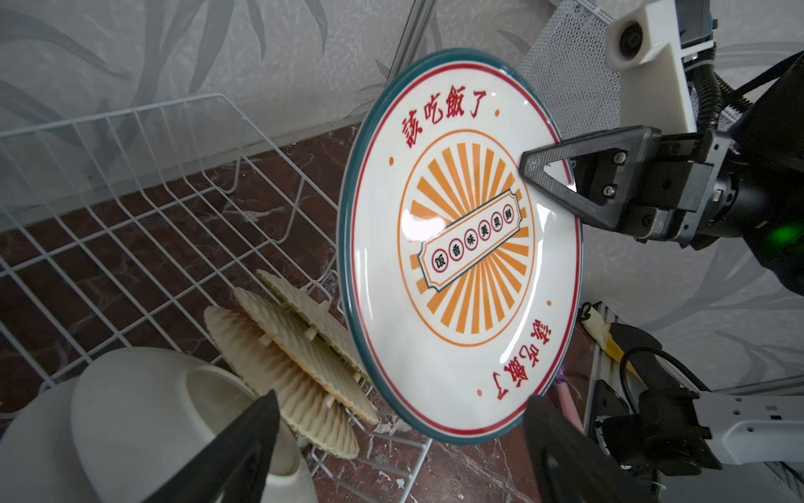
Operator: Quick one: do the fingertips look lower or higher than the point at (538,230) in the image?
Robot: lower
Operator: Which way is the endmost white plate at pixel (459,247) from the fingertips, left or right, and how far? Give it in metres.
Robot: right by 0.034 metres
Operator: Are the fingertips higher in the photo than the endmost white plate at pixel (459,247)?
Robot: no
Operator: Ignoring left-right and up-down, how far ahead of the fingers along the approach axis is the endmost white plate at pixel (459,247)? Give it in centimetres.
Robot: 8.7 centimetres
